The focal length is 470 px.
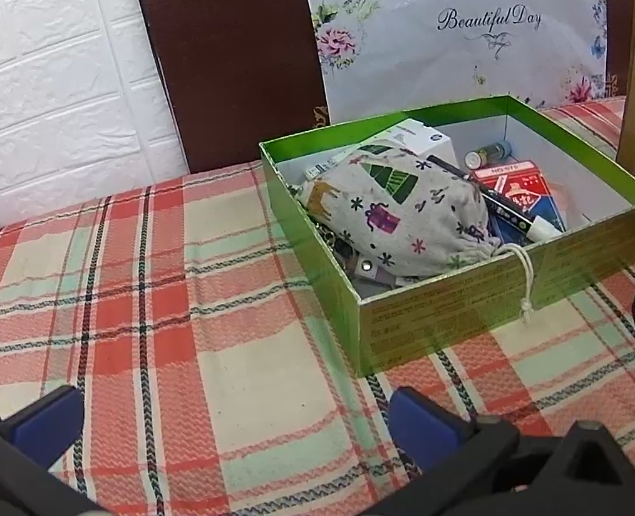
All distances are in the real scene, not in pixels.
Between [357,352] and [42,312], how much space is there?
26.6 centimetres

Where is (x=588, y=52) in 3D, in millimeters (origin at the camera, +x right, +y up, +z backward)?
(415, 301, -559)

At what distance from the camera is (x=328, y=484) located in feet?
0.736

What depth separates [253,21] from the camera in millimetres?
437

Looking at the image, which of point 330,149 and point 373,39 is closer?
point 330,149

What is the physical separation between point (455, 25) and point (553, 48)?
0.172 meters

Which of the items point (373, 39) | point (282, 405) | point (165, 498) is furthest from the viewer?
point (373, 39)

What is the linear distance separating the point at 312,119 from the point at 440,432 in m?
0.460

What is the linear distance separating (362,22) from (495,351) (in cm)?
36.5

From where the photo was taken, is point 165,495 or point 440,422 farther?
point 165,495

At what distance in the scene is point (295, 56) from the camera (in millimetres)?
470

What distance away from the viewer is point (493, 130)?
459mm

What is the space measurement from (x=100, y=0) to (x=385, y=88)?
0.328 m

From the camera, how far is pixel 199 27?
428mm

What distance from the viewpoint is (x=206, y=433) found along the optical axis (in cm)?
25.5

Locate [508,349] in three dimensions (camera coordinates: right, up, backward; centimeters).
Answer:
(12.8, -5.8, -28.7)

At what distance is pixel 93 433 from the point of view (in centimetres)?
25.5

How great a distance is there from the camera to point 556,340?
0.942 feet

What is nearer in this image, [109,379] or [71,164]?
[109,379]

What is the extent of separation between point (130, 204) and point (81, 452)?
296mm

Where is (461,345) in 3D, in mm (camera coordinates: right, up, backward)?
(96, -56, -293)

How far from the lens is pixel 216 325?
0.322m

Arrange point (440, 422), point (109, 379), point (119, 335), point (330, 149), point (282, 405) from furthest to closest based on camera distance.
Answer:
1. point (330, 149)
2. point (119, 335)
3. point (109, 379)
4. point (282, 405)
5. point (440, 422)
